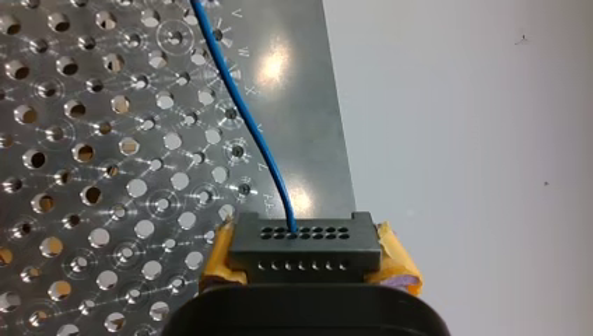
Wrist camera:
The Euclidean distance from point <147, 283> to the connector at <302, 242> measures 12.0 centimeters.
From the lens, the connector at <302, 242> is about 11.3 centimeters away.
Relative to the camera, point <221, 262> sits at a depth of 11.3 centimeters.
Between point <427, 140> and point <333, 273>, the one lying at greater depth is point <427, 140>.
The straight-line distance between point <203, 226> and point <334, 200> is 7.3 centimeters.
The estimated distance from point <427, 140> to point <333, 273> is 22.3 centimeters.
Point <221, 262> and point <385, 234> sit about 4.9 centimeters from each other.
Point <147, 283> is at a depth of 20.2 centimeters.
